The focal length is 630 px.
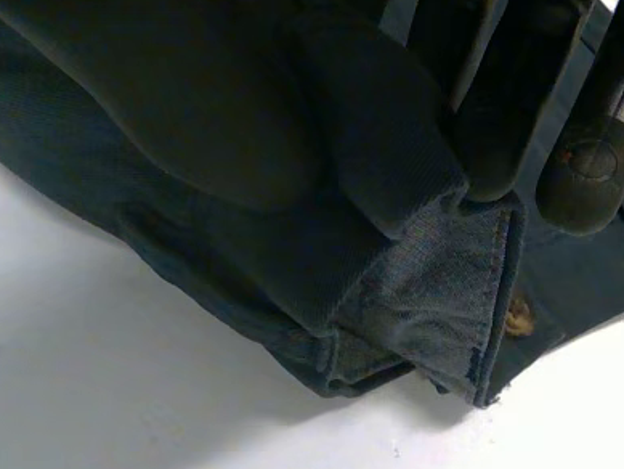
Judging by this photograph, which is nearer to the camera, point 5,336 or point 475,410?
point 5,336

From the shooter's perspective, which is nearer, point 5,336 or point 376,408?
point 5,336

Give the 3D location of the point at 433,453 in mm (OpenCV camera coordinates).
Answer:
(34, 61, 174)

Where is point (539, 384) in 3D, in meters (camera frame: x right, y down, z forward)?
(0.079, 0.052, 0.213)

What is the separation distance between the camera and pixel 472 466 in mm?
179

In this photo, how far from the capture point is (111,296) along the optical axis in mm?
152

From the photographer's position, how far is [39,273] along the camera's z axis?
14.8cm

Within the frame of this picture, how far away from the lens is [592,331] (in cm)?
24.4

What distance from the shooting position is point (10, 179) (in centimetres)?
15.7

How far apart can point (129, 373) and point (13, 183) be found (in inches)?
2.09

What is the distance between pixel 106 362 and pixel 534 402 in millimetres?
137

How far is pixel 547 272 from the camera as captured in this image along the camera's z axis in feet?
0.80

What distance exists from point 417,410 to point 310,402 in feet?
0.12

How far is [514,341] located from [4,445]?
6.00 inches

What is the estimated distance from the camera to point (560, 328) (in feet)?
0.76

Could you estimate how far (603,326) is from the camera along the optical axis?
0.25m

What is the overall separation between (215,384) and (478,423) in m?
0.08

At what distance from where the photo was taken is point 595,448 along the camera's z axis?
21.0cm

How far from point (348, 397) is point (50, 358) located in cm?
7.2

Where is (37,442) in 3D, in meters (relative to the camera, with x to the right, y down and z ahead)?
(-0.053, 0.041, 0.131)
